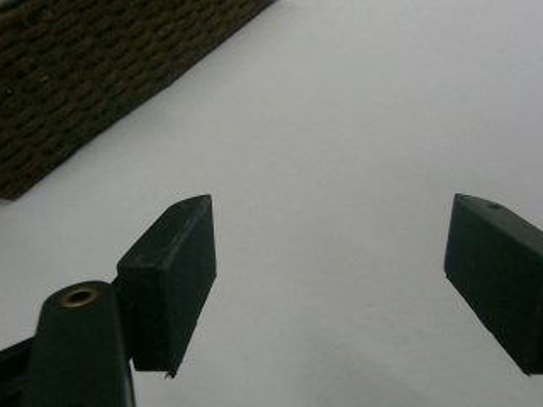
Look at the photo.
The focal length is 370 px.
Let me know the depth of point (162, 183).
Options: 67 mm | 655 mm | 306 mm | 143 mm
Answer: 306 mm
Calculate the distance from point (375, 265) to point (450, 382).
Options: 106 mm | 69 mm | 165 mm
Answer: 69 mm
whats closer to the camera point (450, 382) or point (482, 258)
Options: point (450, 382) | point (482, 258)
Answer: point (482, 258)
